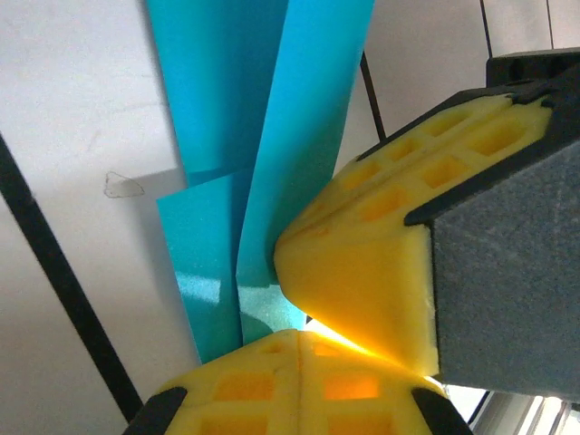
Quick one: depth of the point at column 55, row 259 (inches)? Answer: approximately 2.5 in
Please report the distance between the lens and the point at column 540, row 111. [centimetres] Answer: approximately 6.5 cm
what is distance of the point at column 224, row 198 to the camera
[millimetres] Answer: approximately 78 mm
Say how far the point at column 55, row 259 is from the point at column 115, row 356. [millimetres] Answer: approximately 22 mm
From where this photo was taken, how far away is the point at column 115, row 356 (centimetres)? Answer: approximately 7.0 cm
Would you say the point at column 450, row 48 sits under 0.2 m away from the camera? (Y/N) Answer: Y
